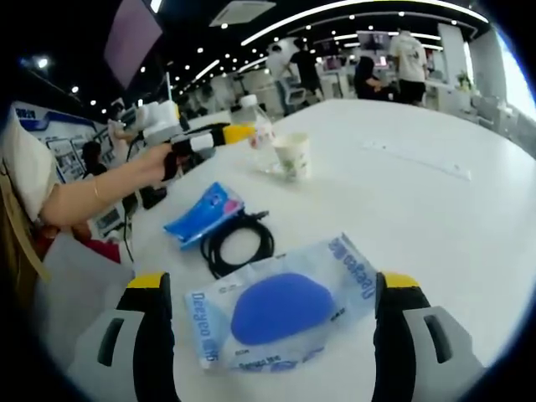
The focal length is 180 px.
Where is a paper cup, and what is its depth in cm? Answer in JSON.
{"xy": [293, 150], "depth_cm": 29.9}
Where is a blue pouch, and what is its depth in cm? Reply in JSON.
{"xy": [220, 204], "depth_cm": 30.5}
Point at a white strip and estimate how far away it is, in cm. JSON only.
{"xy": [214, 63], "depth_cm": 367.1}
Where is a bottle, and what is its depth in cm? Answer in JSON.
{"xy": [252, 116], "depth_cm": 33.2}
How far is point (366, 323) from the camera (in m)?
0.123
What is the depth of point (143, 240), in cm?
33.8
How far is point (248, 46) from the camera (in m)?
3.411
